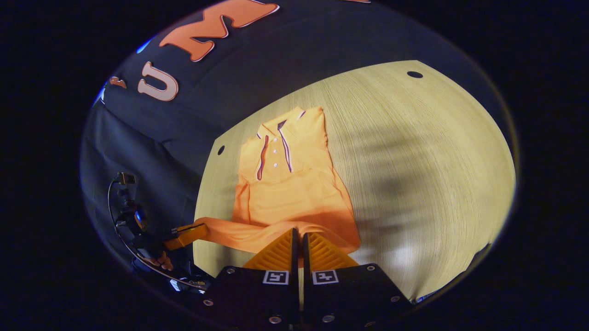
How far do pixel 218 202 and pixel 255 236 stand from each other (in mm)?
301

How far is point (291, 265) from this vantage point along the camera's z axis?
8.2 centimetres

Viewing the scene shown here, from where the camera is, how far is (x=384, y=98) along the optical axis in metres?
0.27

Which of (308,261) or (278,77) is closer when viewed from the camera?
(308,261)

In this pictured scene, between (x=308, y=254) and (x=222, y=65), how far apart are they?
60.0cm

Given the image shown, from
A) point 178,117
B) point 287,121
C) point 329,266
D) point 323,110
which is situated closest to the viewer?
point 329,266

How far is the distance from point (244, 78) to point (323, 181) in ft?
1.61

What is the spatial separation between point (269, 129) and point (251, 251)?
39.8 centimetres

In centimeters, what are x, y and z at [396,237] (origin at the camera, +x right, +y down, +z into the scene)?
(14.2, 10.9, 15.1)

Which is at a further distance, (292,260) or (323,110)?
(323,110)

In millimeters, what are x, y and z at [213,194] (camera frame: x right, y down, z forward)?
(-293, 101, 461)

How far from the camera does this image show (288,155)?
0.34 metres

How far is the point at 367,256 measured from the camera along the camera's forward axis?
0.522 feet

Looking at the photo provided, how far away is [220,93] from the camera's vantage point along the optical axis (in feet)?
1.53

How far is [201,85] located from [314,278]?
68.2cm

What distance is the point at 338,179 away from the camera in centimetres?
24.5

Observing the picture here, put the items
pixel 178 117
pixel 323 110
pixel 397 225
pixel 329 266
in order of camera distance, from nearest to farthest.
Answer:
pixel 329 266, pixel 397 225, pixel 323 110, pixel 178 117

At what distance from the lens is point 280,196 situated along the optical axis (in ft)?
0.95

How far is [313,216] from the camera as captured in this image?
0.768ft

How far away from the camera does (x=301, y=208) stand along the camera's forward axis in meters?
0.25

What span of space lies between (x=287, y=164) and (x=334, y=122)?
0.519 ft

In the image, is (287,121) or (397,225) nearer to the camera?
(397,225)

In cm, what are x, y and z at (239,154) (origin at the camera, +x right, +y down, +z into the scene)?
(-19.3, -5.7, 48.3)
